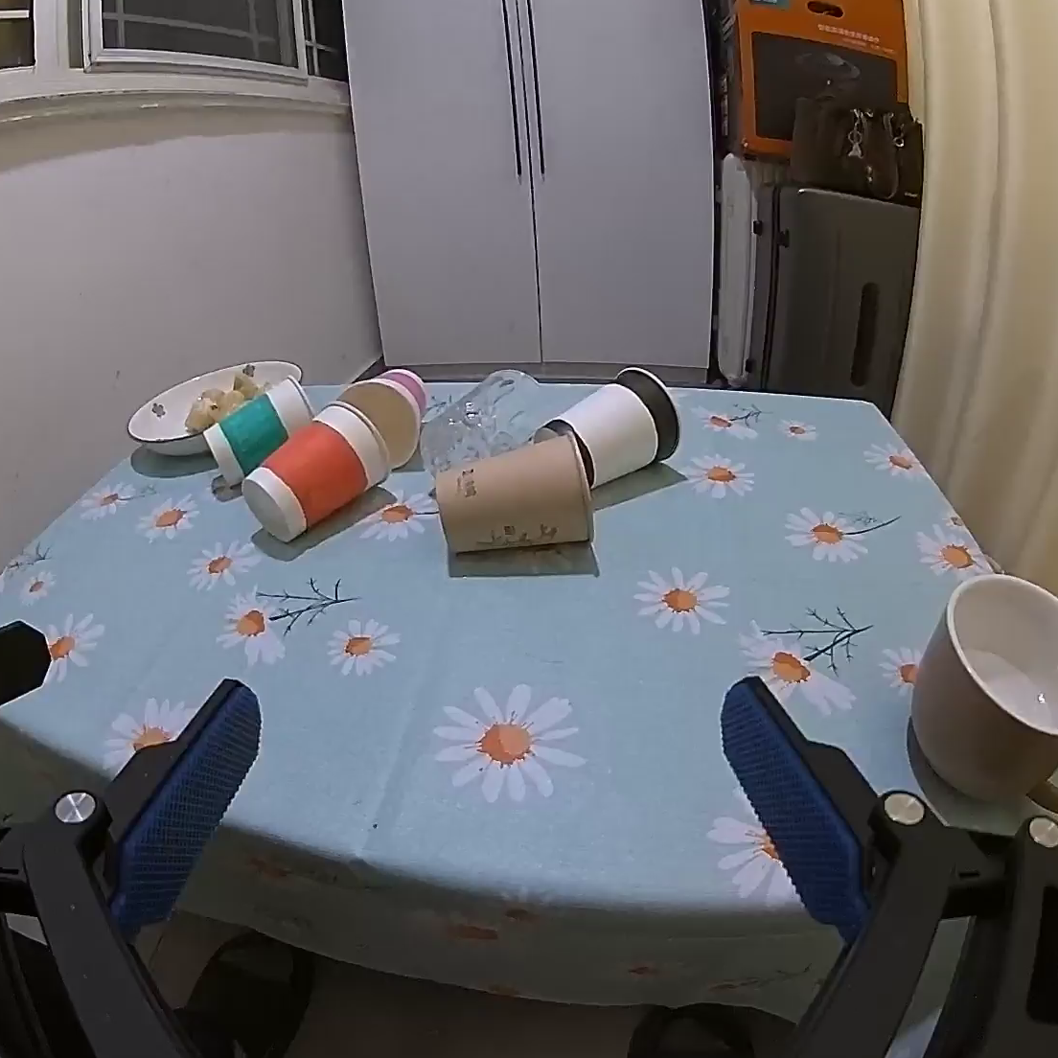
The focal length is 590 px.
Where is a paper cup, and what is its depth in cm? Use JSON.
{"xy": [528, 497], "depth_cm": 34.0}
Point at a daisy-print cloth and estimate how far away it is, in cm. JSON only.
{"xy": [491, 787], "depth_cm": 23.8}
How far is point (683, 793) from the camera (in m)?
0.224
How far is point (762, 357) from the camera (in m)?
1.226
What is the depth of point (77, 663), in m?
0.310
